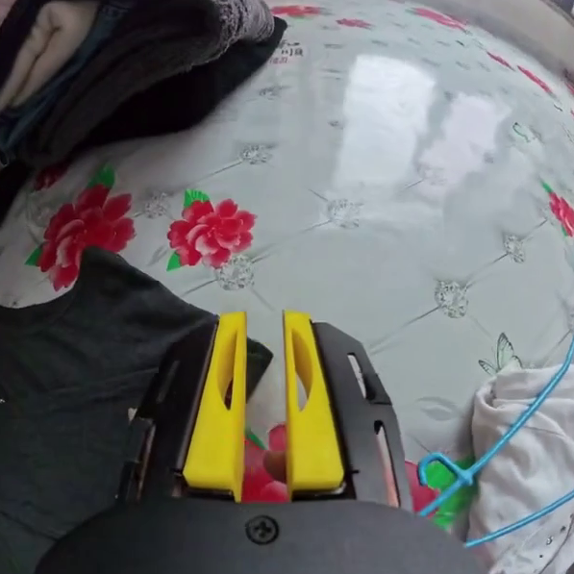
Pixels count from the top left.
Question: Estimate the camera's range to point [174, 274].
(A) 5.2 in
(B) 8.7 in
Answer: B

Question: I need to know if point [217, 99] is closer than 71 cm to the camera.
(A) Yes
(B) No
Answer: A

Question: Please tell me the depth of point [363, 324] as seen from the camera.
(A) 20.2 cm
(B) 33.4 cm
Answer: A

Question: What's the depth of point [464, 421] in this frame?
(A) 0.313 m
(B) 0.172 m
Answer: B

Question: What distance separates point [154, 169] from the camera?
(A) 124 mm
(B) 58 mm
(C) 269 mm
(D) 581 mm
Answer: C

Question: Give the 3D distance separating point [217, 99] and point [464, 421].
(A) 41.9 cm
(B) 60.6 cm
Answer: A

